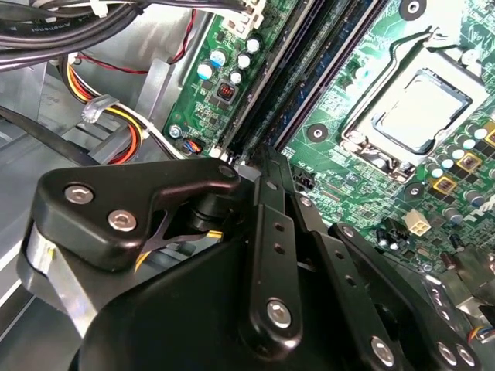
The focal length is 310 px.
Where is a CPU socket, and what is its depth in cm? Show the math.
Location: (425, 93)
Opposite edges: (374, 81), (454, 131)
Size in the image = sqrt((454 - 374)**2 + (131 - 81)**2) = 94 px
Actual size ~ 5.2 cm
Distance = focal length * actual size / size in the image = 310 * 5.2 / 94 = 17.1 cm
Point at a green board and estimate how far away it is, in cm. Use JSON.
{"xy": [353, 193], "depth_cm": 19.9}
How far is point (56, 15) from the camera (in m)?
0.104
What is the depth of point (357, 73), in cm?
15.9
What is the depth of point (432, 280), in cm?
23.5
